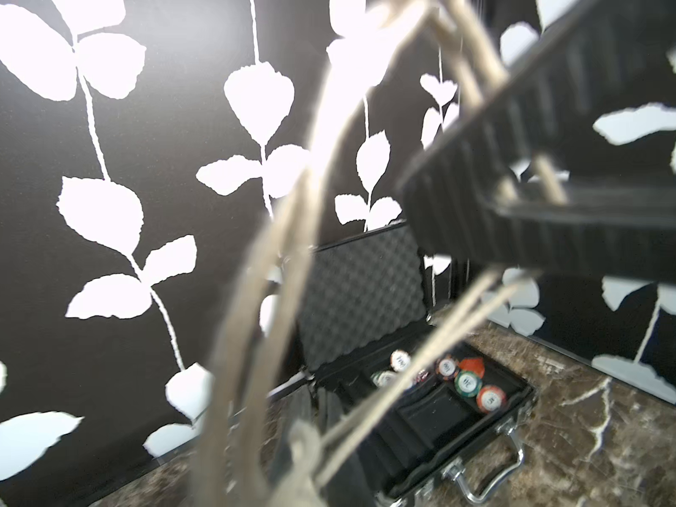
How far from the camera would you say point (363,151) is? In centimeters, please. 53.4 cm
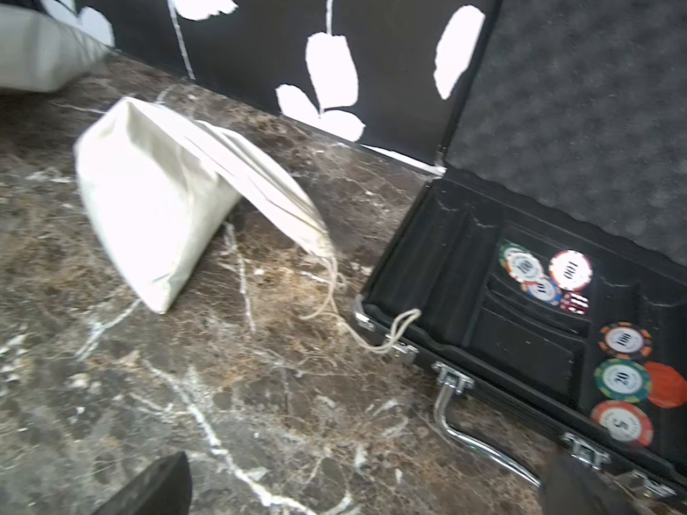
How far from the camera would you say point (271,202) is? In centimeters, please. 27.4 cm
